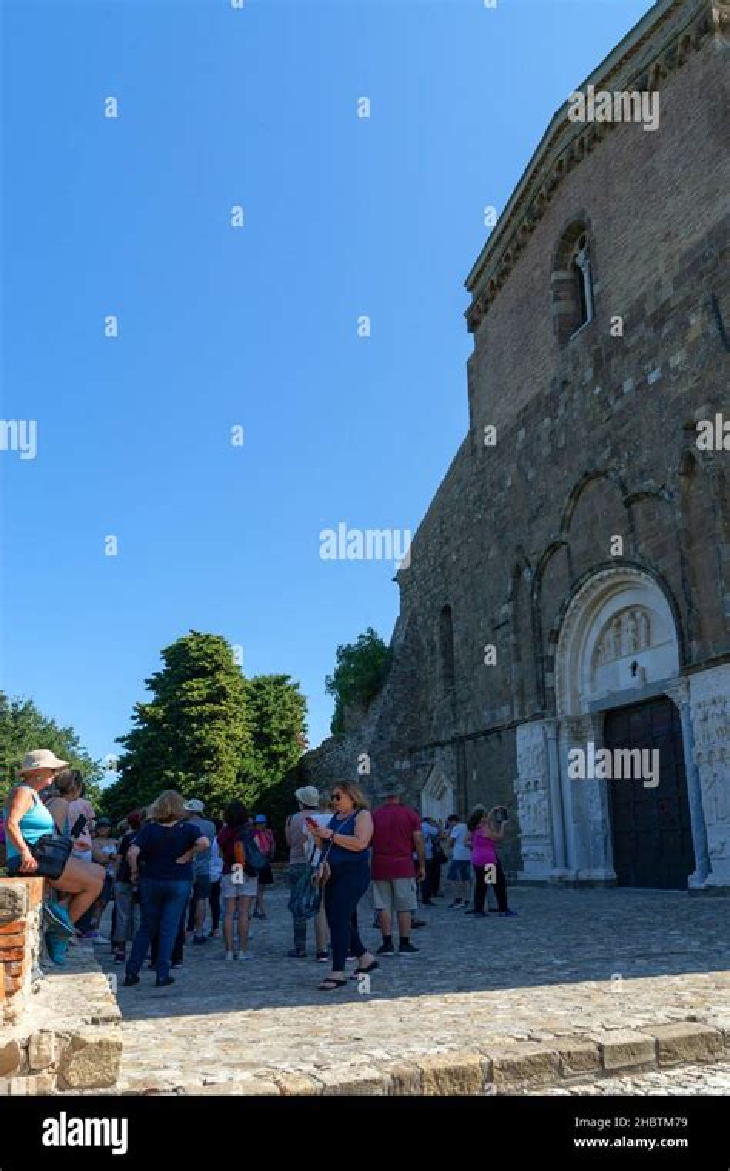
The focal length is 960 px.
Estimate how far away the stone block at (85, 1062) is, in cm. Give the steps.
Endpoints: (58, 1063), (121, 1063)
Actual size ≈ 24.9 cm
Size in pixels = 121 - 58 = 63 px
Depth = focal length × actual size / size in pixels = 960 × 24.9 / 63 = 379.4 cm
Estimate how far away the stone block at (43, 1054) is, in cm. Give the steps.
Endpoints: (41, 1030), (41, 1073)
Actual size ≈ 16.5 cm
Size in pixels = 1073 - 1030 = 43 px
Depth = focal length × actual size / size in pixels = 960 × 16.5 / 43 = 368.4 cm
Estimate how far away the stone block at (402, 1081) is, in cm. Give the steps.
Endpoints: (388, 1079), (421, 1079)
Actual size ≈ 14.2 cm
Size in pixels = 421 - 388 = 33 px
Depth = focal length × actual size / size in pixels = 960 × 14.2 / 33 = 413.1 cm
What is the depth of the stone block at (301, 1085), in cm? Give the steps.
Endpoints: (275, 1085), (322, 1084)
Actual size ≈ 19.2 cm
Size in pixels = √((322 - 275)² + (1085 - 1084)²) = 47 px
Depth = focal length × actual size / size in pixels = 960 × 19.2 / 47 = 392.2 cm
